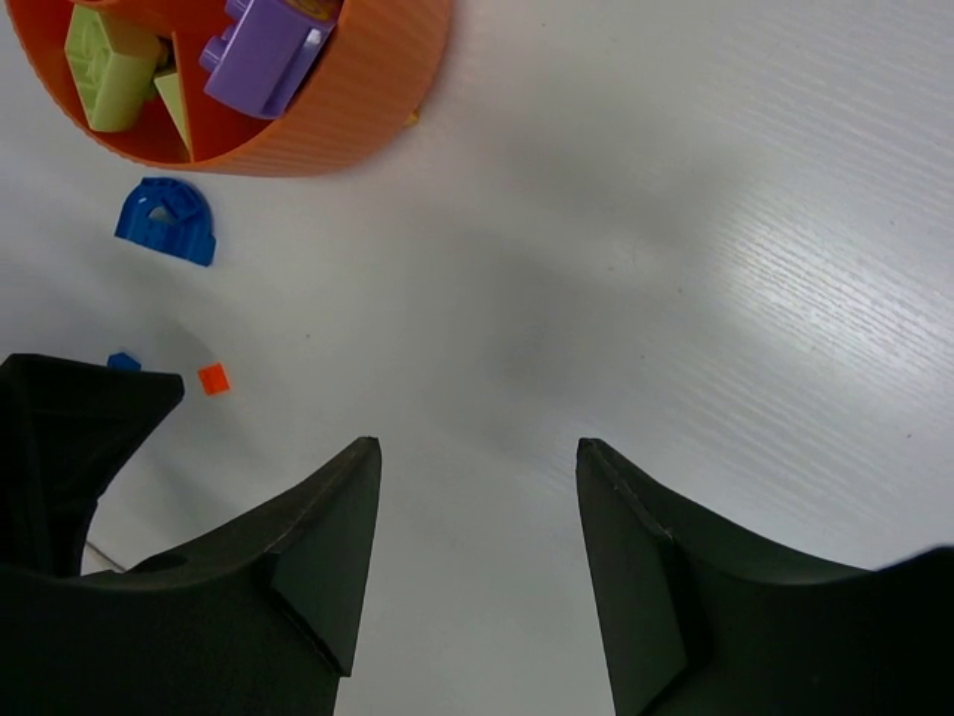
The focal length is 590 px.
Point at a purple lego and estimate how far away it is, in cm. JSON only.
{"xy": [263, 58], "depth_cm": 15.7}
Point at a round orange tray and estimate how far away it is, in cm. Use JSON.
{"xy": [373, 78], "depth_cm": 20.1}
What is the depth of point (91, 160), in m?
0.33
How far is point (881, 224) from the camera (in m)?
0.22
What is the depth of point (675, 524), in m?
0.09
